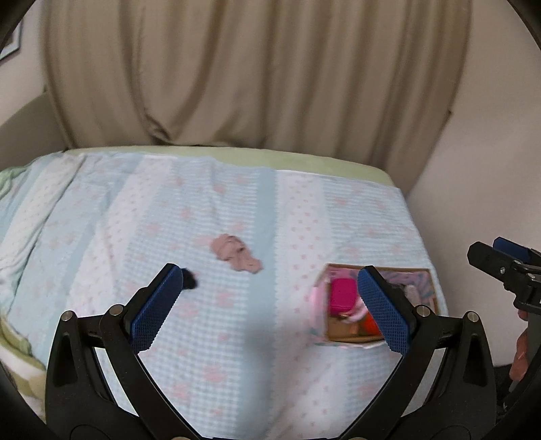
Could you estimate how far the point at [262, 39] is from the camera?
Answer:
about 489mm
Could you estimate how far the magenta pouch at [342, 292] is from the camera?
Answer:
about 403mm
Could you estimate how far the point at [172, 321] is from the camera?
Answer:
about 374mm
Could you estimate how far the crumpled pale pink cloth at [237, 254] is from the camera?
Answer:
about 511mm
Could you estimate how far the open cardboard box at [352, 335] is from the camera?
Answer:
about 371mm
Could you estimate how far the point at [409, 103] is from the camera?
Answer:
about 587mm
